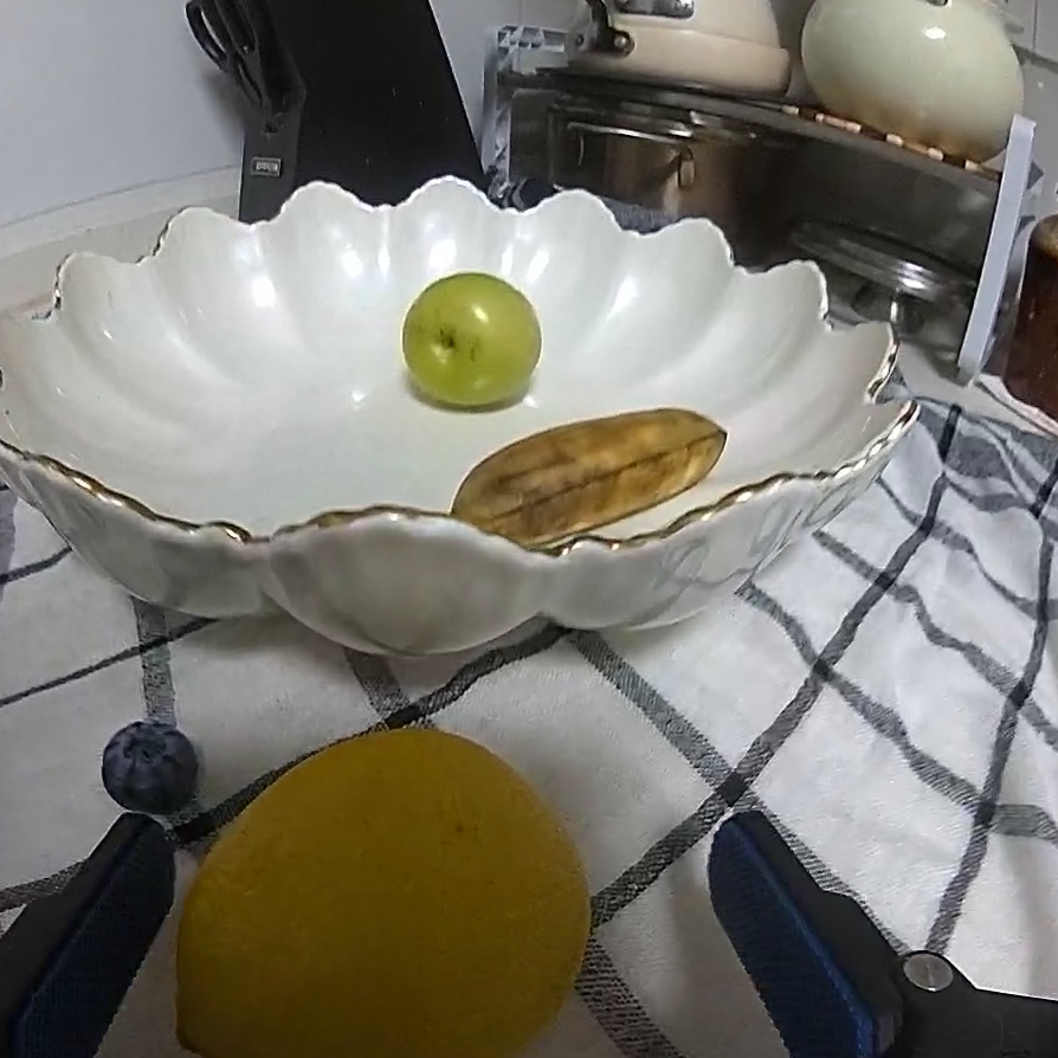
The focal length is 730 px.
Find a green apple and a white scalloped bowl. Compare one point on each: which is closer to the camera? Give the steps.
Green apple: pixel (472, 331), depth ~ 22.9 cm
White scalloped bowl: pixel (208, 411), depth ~ 25.5 cm
Depths: 22.9 < 25.5
Closer to the camera: green apple
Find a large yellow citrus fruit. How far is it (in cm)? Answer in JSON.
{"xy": [386, 924], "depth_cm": 8.0}
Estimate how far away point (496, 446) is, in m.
0.239
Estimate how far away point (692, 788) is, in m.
0.149
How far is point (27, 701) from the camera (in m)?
0.165
